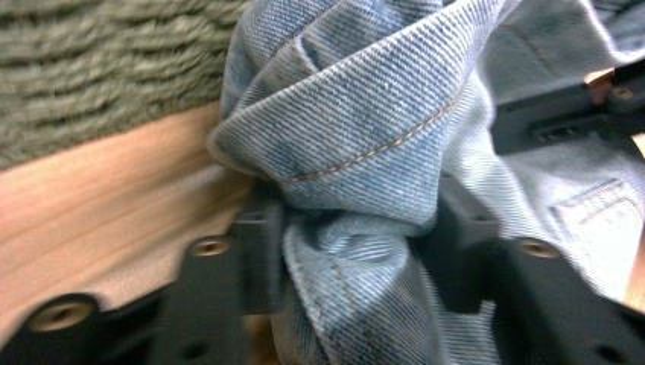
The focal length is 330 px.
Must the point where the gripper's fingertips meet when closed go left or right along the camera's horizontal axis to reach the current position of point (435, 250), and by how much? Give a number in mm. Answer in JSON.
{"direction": "right", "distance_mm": 19}

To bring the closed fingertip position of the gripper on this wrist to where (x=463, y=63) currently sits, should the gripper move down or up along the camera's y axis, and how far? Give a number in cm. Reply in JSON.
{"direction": "up", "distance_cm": 3.3}

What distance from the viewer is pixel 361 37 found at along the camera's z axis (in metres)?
0.069

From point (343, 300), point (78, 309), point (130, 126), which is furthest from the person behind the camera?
point (130, 126)

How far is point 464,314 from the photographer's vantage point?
7.7 cm

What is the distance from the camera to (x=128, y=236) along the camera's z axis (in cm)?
10.0

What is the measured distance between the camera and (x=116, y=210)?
0.334 ft

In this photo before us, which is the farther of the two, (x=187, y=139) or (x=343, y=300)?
(x=187, y=139)

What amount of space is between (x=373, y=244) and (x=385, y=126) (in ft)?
0.102

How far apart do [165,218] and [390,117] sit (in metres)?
0.079

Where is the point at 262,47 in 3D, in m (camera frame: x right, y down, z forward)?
(-0.014, -0.032, 0.079)

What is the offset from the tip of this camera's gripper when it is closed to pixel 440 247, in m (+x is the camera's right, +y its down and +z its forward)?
(0.020, 0.008, -0.032)

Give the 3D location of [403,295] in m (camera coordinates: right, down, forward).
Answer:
(0.020, 0.027, 0.080)

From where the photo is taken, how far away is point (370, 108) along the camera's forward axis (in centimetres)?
6.9

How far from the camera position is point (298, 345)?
0.082 m

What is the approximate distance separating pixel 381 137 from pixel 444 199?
2.7 cm

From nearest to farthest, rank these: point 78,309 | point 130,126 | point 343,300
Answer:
1. point 78,309
2. point 343,300
3. point 130,126

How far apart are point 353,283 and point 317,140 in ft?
0.116

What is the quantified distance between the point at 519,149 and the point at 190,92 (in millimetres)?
138

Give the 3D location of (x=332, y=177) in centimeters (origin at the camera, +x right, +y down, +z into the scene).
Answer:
(0.2, -0.1, 7.5)

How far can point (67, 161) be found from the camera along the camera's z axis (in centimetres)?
10.3

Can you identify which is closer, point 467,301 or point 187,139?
point 467,301

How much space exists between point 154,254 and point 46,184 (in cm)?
3.8

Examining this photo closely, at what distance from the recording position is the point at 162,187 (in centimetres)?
11.0

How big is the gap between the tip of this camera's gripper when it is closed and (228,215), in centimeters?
4.2

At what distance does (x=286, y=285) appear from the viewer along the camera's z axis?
0.274 feet

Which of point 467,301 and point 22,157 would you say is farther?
point 22,157
